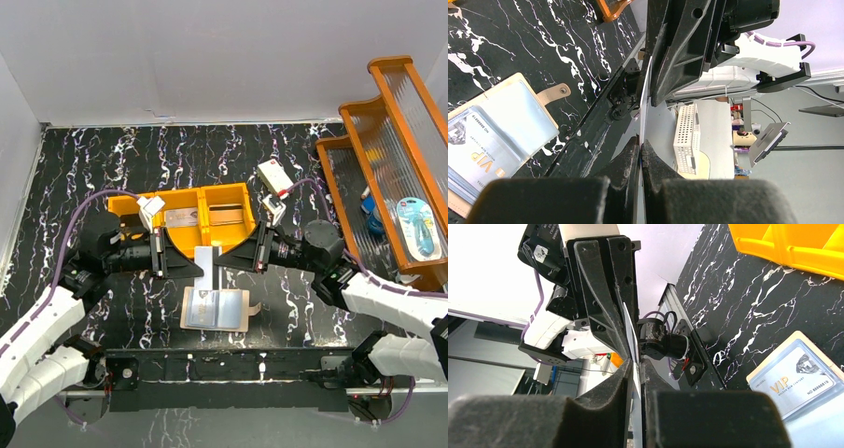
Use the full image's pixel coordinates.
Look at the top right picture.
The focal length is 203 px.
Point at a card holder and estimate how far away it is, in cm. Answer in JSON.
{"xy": [527, 116], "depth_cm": 28.7}
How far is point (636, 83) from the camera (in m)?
0.53
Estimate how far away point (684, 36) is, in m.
0.16
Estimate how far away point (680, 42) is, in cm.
15.5
